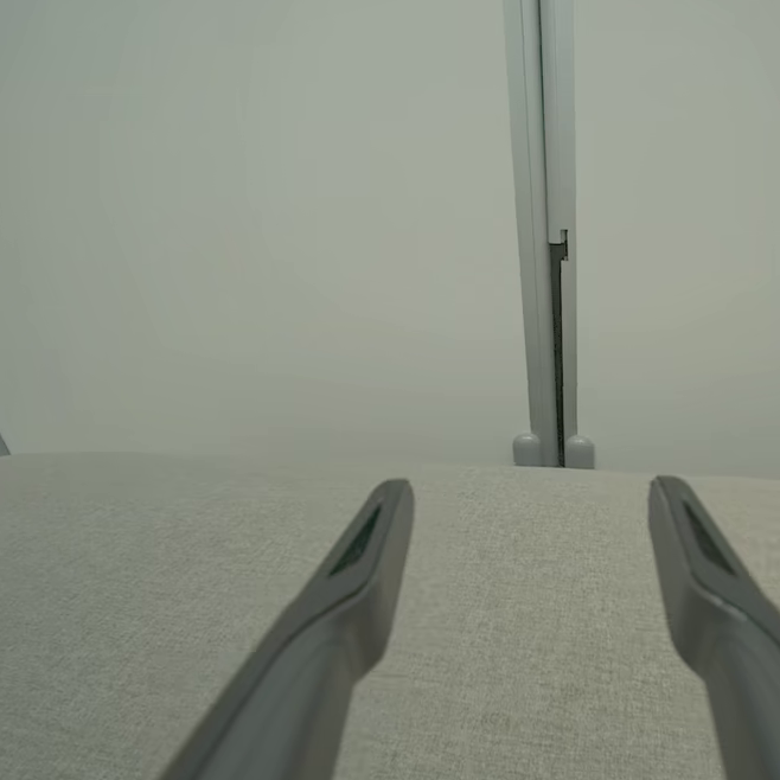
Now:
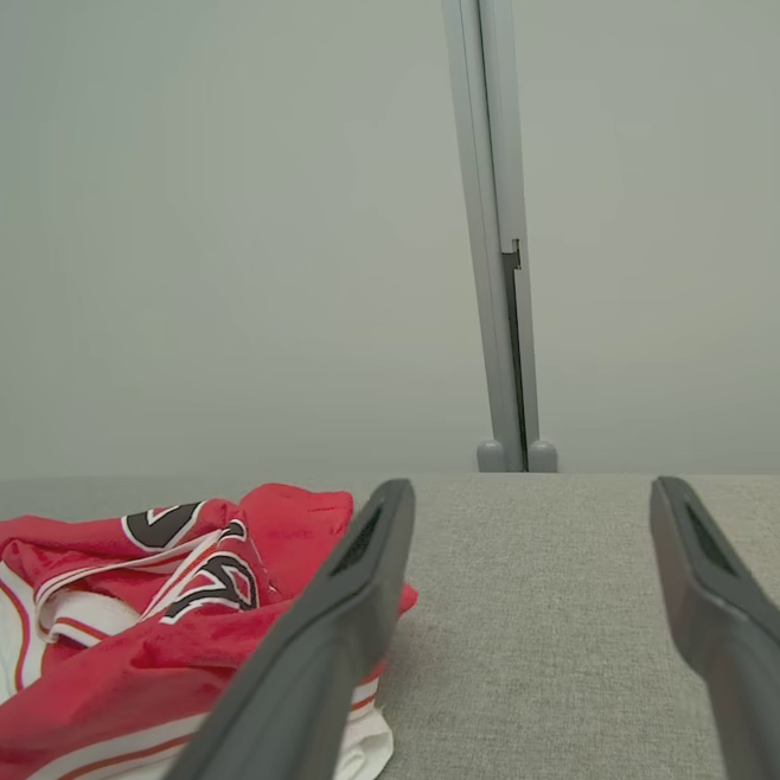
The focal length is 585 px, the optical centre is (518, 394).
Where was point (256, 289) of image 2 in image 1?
[299, 273]
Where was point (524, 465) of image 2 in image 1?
[560, 460]
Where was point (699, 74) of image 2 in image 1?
[762, 64]
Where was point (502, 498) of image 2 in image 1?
[547, 493]
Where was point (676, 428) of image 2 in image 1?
[717, 429]
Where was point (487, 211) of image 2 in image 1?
[535, 201]
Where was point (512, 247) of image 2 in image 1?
[560, 237]
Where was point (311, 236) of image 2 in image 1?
[355, 221]
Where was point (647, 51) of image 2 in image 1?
[708, 40]
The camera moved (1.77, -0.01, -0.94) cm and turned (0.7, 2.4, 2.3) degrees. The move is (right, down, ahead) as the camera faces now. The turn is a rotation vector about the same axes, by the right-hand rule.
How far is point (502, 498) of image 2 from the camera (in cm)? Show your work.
In image 1: (547, 493)
Lens distortion: small
Without the rotation = (547, 493) rotated by (-0.7, -2.4, -2.3) degrees = (527, 499)
Shift in x = 527 - 502 = 25 px
Pixels from centre = 527 - 518 = 9 px
Depth = (focal length × move right - pixels from centre × move ahead) / shift = (585 × 1.77 - 9 × (-0.94)) / 25 = (1035.45 - (-8.46)) / 25 = 1043.91 / 25 = 41.8 cm
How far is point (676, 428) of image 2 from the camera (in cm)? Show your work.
In image 1: (717, 429)
Lens distortion: small
Without the rotation = (717, 429) rotated by (-0.7, -2.4, -2.3) degrees = (692, 428)
Shift in x = 692 - 676 = 16 px
Pixels from centre = 692 - 518 = 174 px
Depth = (focal length × move right - pixels from centre × move ahead) / shift = (585 × 1.77 - 174 × (-0.94)) / 16 = (1035.45 - (-163.56)) / 16 = 1199.01 / 16 = 74.9 cm
